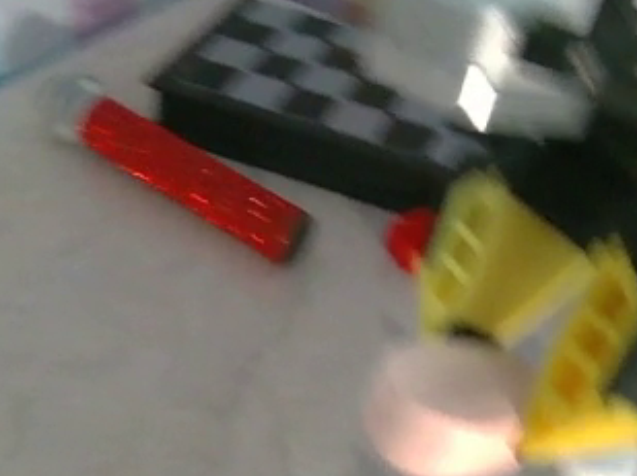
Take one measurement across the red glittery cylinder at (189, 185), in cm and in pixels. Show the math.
Real size ~ 3.8 cm
Endpoints: (179, 203), (208, 155)
Size in the image = sqrt((208 - 179)**2 + (203 - 155)**2) = 56 px
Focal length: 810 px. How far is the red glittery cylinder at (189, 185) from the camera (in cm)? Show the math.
Depth = focal length * real size / size in the image = 810 * 3.8 / 56 = 55.0 cm
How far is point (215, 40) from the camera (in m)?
0.658
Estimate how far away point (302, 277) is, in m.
0.537
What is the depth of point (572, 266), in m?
0.257
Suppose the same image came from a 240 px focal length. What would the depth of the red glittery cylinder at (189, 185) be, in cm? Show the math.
Depth = focal length * real size / size in the image = 240 * 3.8 / 56 = 16.3 cm
